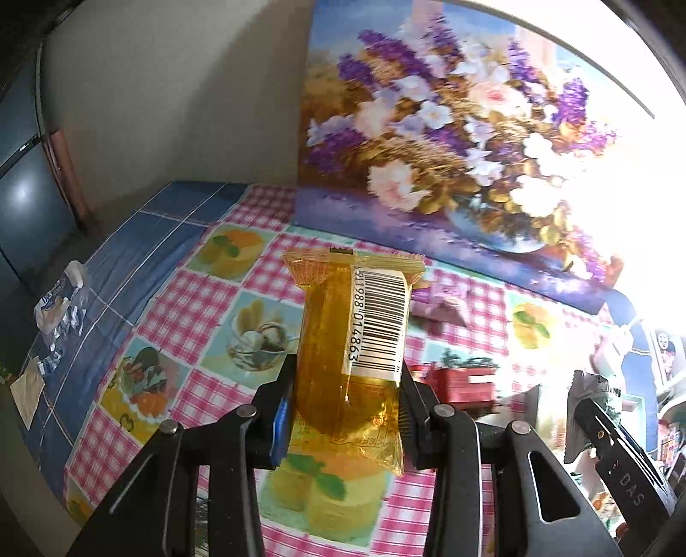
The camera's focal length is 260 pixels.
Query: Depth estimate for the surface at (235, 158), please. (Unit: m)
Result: 0.487m
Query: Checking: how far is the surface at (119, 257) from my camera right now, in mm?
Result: 380mm
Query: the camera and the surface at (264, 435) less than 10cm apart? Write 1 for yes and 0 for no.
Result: 1
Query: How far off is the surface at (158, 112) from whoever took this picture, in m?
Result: 0.427m
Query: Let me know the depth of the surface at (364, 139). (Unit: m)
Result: 0.315m
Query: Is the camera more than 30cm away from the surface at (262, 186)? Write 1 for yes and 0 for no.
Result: 1
